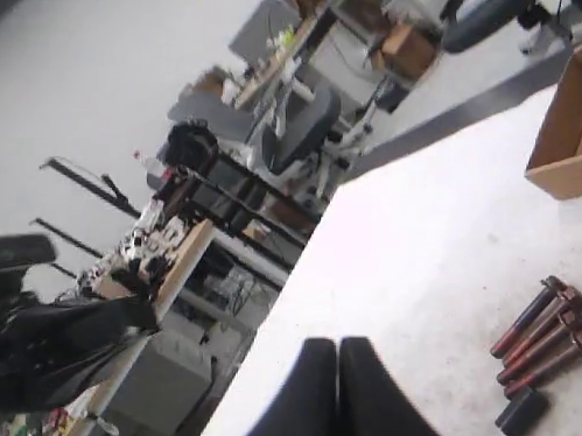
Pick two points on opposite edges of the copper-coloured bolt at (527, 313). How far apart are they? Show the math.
Physical size: about 7.0 cm
Endpoints: (491, 354), (558, 279)
Size in pixels = sqrt((558 - 491)^2 + (354 - 279)^2) = 101 px
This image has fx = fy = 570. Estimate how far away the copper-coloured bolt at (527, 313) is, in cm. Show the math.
Depth = focal length * physical size / size in pixels = 570 * 7.0 / 101 = 39.5 cm
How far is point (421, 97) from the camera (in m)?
3.092
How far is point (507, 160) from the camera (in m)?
0.568
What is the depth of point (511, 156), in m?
0.567
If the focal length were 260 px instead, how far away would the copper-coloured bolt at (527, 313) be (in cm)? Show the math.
Depth = focal length * physical size / size in pixels = 260 * 7.0 / 101 = 18.0 cm
